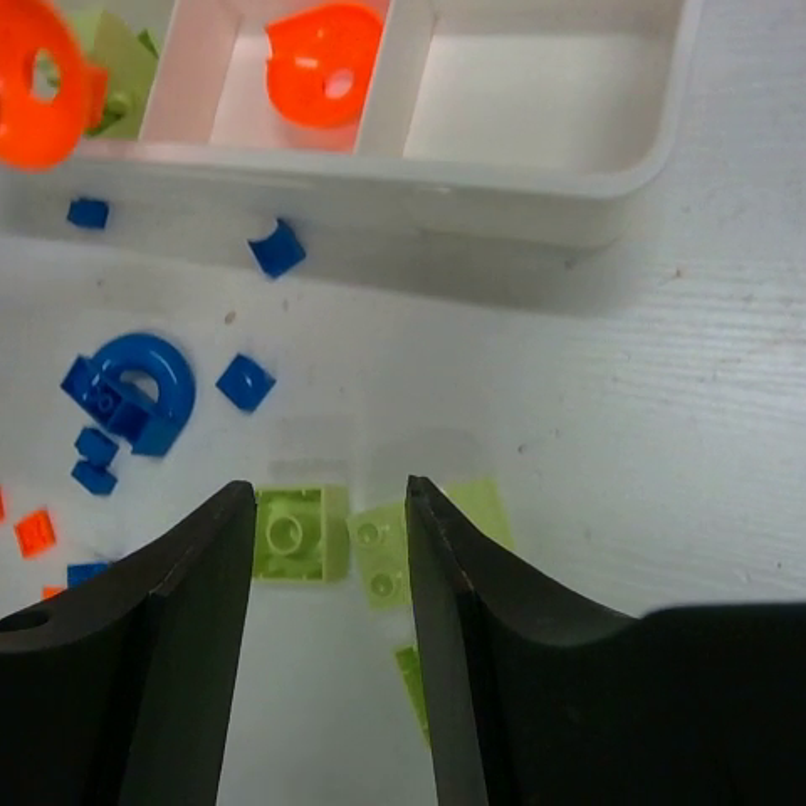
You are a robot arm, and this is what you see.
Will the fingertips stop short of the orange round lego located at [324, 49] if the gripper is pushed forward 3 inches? Yes
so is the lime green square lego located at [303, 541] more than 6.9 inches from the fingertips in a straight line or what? No
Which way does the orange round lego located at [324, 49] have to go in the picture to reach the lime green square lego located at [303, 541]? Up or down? Down
